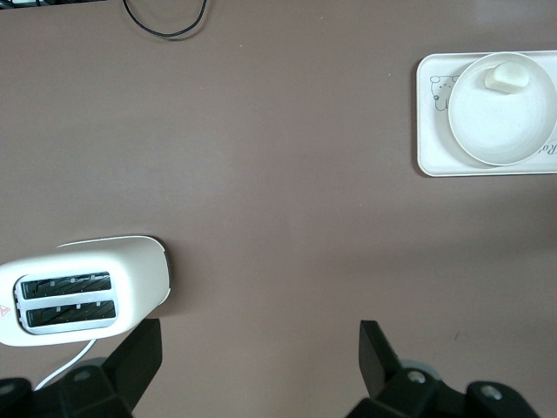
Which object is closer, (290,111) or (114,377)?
(114,377)

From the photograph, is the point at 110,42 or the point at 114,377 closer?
the point at 114,377

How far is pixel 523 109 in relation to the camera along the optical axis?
62.1 centimetres

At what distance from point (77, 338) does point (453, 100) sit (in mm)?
742

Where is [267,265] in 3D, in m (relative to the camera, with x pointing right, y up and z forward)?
(-0.026, -0.099, 0.640)

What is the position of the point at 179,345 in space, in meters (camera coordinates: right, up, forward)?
(-0.196, -0.256, 0.649)

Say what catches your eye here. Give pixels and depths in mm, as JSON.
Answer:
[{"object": "tray", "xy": [435, 131], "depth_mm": 623}]

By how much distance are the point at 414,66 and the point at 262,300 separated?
0.521 m

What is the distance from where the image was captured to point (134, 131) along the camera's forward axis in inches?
24.48

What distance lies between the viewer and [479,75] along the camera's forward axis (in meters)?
0.618

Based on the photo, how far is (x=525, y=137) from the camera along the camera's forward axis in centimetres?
62.4

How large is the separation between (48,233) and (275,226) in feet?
1.411

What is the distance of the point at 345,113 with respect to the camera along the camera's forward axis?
2.045ft

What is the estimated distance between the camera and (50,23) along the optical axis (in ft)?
1.997

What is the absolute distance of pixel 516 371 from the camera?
0.657 m

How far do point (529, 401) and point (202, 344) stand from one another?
652 millimetres

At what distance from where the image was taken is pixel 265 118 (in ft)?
2.043

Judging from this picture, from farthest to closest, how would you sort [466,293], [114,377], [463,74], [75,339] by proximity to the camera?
[466,293] → [463,74] → [75,339] → [114,377]
